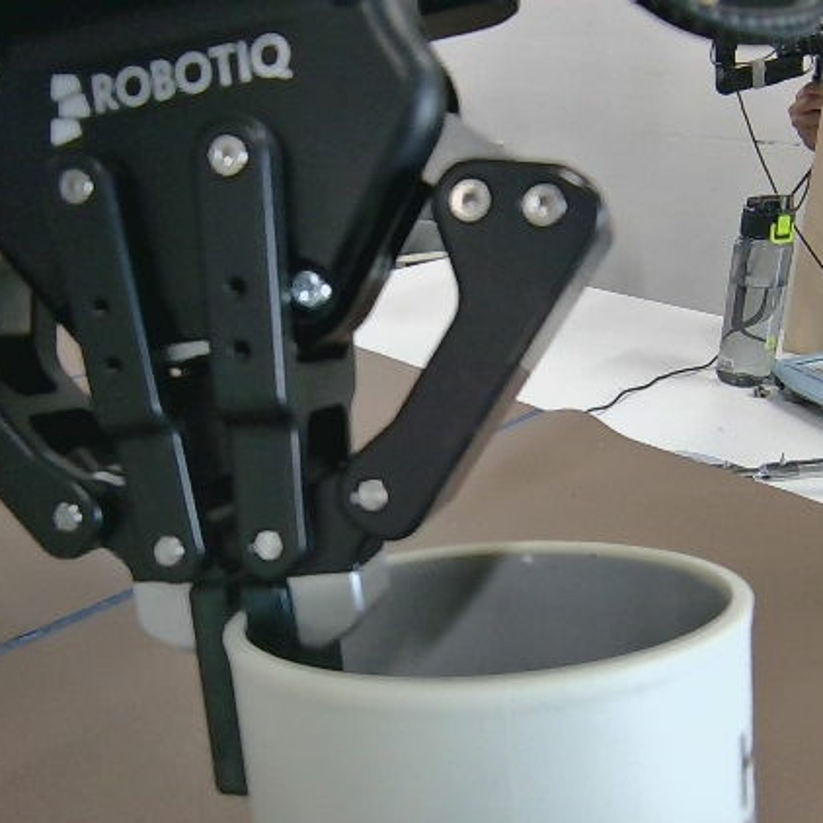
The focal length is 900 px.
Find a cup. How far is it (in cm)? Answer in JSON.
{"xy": [519, 761], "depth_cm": 12.6}
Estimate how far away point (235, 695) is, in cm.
15.2
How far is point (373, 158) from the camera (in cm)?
14.3
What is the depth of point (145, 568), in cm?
16.4
